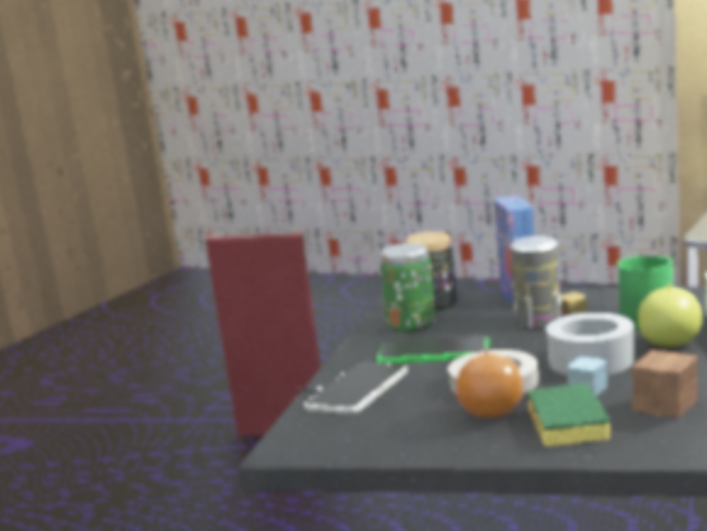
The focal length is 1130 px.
Operator: How far back from the lens is the phone at x=357, y=388, in cm? Just the number.
Robot: 144
Operator: How far back from the lens is the jar at x=408, y=288, in cm? Just the number.
Robot: 163
Operator: How far back from the lens is the can at x=535, y=281, in cm? Just the number.
Robot: 158
